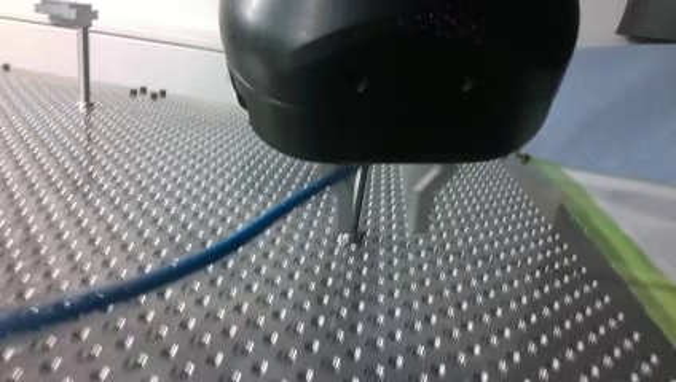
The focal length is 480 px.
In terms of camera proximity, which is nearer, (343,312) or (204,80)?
(343,312)

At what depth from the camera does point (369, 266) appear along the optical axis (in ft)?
1.017

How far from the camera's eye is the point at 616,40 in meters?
1.240

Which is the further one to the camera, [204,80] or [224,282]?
[204,80]

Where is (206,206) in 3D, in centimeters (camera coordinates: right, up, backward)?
(-10.3, 0.0, -36.4)

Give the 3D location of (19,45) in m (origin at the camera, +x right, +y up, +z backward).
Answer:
(-0.791, 0.394, -1.183)

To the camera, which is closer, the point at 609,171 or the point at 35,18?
the point at 609,171

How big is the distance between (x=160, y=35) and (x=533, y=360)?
116.3cm

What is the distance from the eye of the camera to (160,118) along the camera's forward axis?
57.9 centimetres

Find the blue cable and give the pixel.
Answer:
[200,258]

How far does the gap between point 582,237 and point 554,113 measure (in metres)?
0.616

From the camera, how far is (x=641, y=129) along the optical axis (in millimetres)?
891

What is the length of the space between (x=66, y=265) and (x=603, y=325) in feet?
0.999

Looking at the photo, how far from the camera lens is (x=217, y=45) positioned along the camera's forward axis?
1.151 meters

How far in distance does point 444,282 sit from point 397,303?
0.148 feet

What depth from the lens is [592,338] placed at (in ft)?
0.891

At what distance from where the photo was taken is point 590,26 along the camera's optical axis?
123.3cm

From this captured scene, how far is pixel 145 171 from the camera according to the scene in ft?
1.341
